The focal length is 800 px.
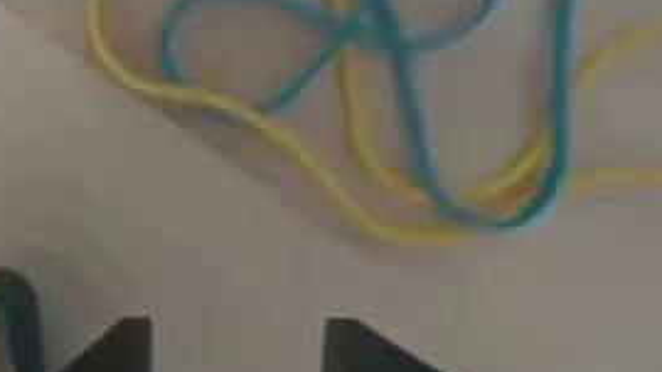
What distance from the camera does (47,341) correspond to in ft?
0.470

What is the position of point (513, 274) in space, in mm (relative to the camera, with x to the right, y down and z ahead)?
(34, 17, 165)

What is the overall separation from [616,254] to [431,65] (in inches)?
2.07

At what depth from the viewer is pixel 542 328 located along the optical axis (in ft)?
0.551

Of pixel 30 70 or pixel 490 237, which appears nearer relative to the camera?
pixel 30 70

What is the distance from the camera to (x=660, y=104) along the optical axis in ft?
0.550

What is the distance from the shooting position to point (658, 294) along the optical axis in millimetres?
173

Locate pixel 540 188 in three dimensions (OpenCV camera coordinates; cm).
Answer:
(3.8, 0.1, 16.2)

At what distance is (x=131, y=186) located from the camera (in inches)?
5.66

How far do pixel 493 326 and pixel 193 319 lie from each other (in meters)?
0.059

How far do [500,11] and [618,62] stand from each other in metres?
0.025

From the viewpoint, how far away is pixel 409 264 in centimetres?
15.9

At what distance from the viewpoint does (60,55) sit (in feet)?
0.452

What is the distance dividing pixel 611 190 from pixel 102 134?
0.320ft

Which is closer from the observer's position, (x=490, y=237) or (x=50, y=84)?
(x=50, y=84)

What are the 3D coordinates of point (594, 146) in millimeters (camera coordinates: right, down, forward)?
(48, -7, 165)

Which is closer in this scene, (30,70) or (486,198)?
(30,70)

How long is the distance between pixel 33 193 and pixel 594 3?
0.358 feet

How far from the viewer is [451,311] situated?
16.3 centimetres

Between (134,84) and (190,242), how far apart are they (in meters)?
0.031

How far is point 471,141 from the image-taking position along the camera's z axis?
15.9 centimetres
